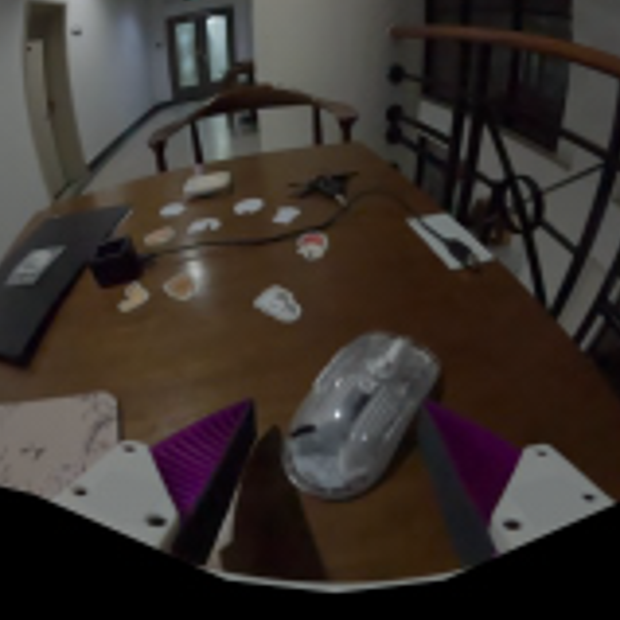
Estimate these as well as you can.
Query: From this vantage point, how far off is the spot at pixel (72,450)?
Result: 18.9 cm.
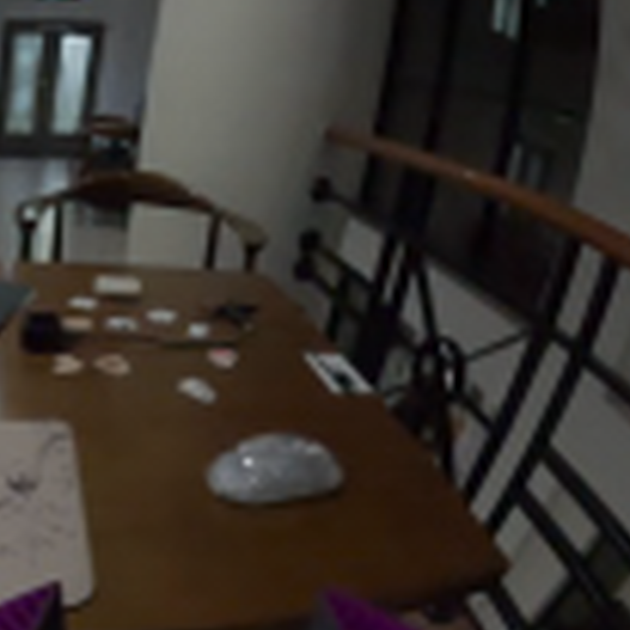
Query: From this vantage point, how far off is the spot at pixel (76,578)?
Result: 30.0 cm.
